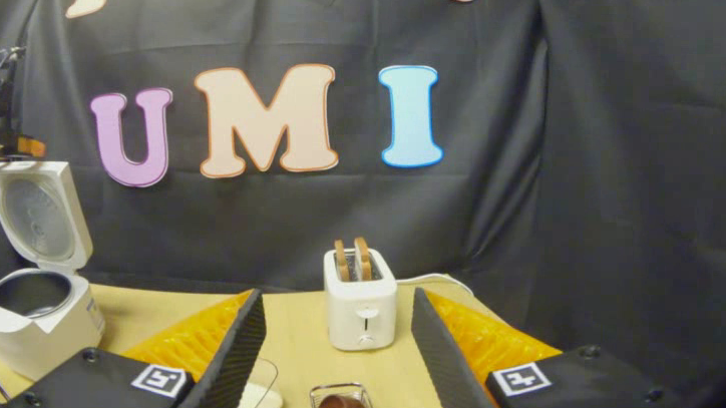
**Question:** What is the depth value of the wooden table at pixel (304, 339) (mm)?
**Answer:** About 609 mm.

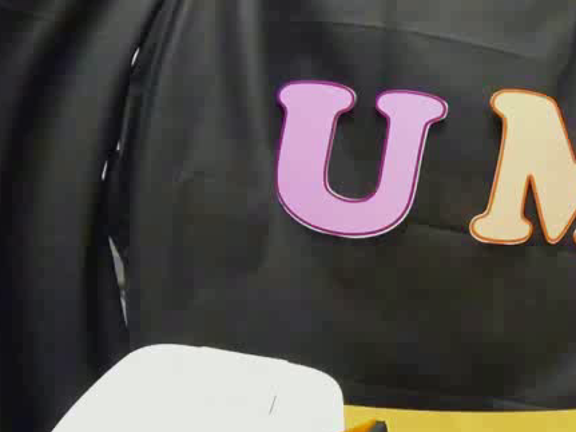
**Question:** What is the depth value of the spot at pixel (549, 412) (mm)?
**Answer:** About 572 mm.

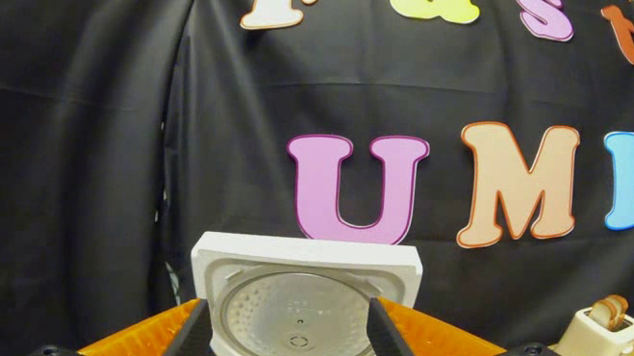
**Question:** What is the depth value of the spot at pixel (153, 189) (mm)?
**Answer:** About 585 mm.

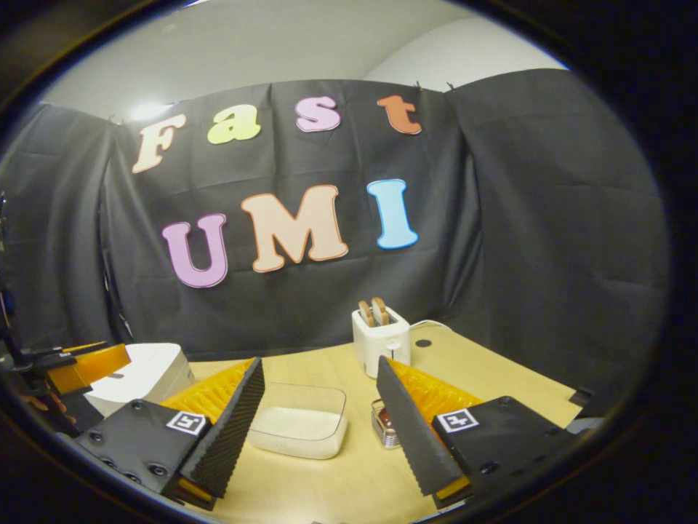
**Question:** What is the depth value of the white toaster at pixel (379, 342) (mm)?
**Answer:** About 541 mm.

